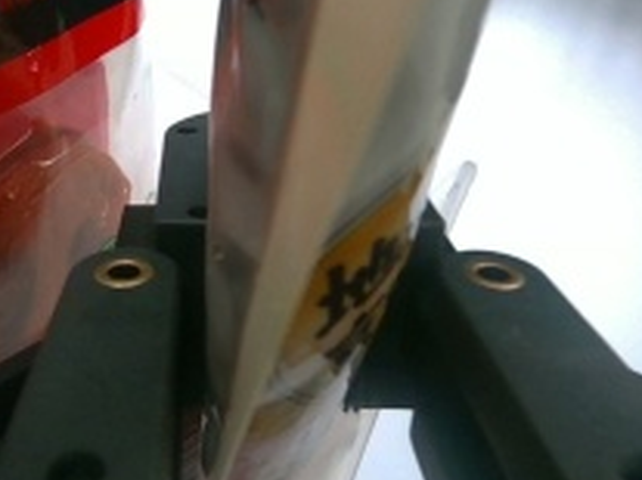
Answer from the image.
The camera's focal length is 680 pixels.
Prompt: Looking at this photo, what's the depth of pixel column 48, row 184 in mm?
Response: about 134 millimeters

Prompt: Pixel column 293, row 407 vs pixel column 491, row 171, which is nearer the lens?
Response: pixel column 293, row 407

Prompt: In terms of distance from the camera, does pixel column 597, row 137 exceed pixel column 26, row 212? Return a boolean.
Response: true

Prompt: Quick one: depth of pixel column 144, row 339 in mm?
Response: about 66 millimeters

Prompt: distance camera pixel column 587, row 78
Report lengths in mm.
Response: about 398 millimeters

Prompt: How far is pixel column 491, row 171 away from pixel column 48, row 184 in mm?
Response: about 217 millimeters

